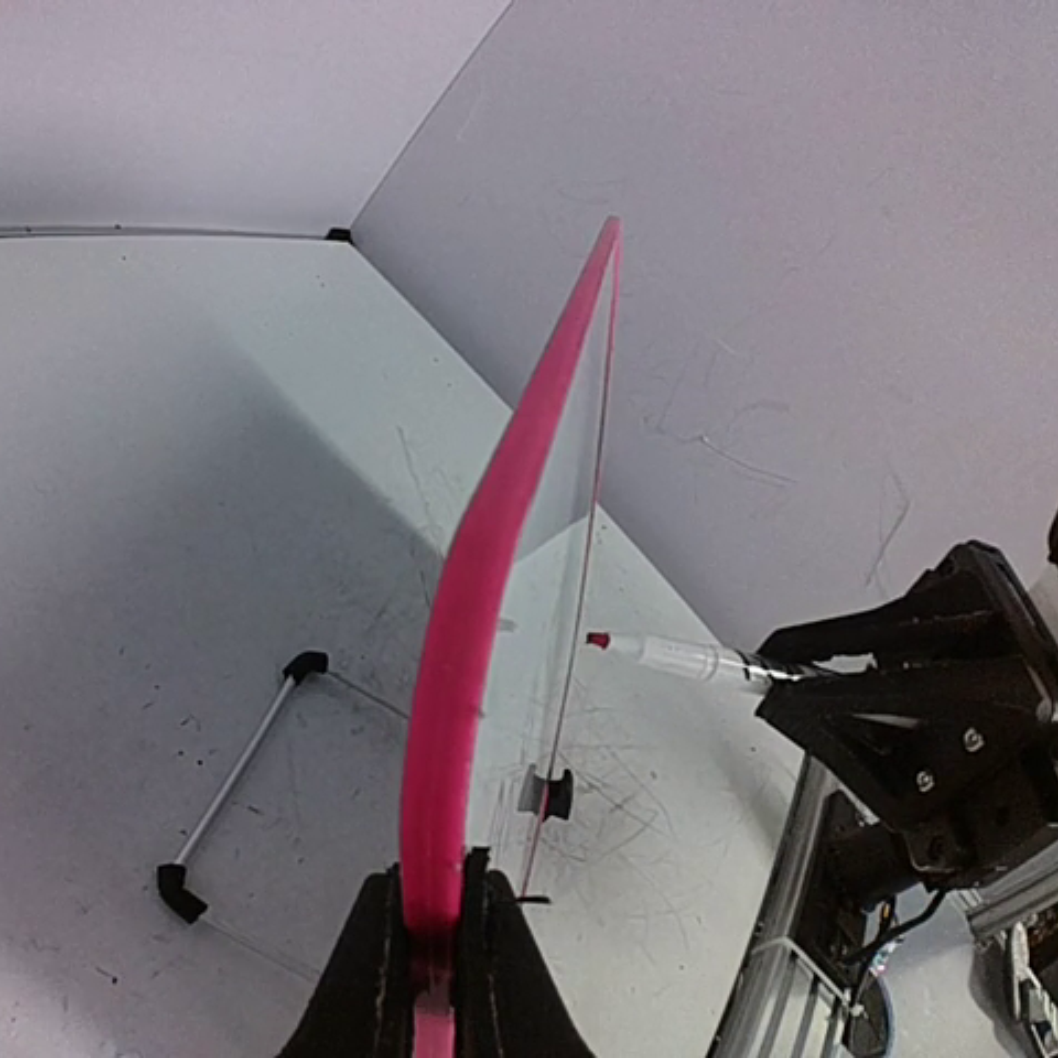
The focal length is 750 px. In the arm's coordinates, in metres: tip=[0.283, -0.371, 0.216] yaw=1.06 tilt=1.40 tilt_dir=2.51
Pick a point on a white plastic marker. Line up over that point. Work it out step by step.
White plastic marker: pixel (708, 662)
Going straight down, the gripper lands at: (106, 1053)
Error right in the picture ~ 0.079 m
Error up in the picture ~ 0.078 m
Picture right, in the arm's axes = (cos(yaw), sin(yaw)) = (cos(1.06), sin(1.06)) = (0.489, 0.872)
Picture up, in the arm's axes = (-sin(yaw), cos(yaw)) = (-0.872, 0.489)
Move = error right * picture right + error up * picture up = 0.079 * (0.489, 0.872) + 0.078 * (-0.872, 0.489) = (-0.029, 0.107) m
Target = tip + move = (0.283, -0.371) + (-0.029, 0.107) = (0.254, -0.264) m
Distance to move = sqrt((-0.029)**2 + 0.107**2) = 0.111 m
Lined up already (within 0.02 m)? 0.111 >= 0.02, so no
